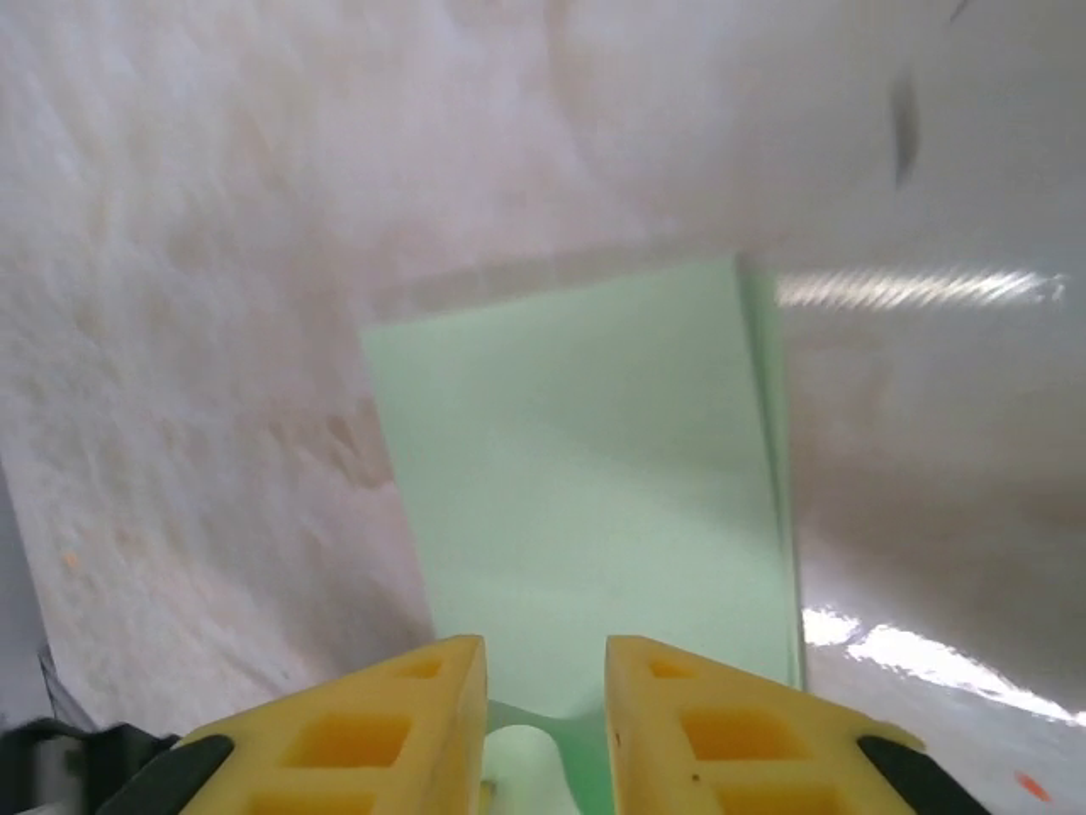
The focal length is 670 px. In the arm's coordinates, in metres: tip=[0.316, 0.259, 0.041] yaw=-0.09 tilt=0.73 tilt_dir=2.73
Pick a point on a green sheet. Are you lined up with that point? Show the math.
Green sheet: at (586, 437)
Where the gripper would land if lowered straight down: (687, 566)
Offset right in the picture ≈ -0.024 m
Offset up in the picture ≈ 0.021 m
Picture right, in the arm's axes = (cos(yaw), sin(yaw)) = (cos(-0.09), sin(-0.09)) = (0.996, -0.090)
Picture up, in the arm's axes = (-sin(yaw), cos(yaw)) = (0.090, 0.996)
Move = offset right × picture right + offset up × picture up = -0.024 × (0.996, -0.090) + 0.021 × (0.090, 0.996) = (-0.022, 0.023) m
Target = tip + move = (0.316, 0.259) + (-0.022, 0.023) = (0.294, 0.282) m
Length of the move = √((-0.022)² + 0.023²) = 0.032 m
Lined up (within 0.02 m)? 0.032 ≥ 0.02, so no
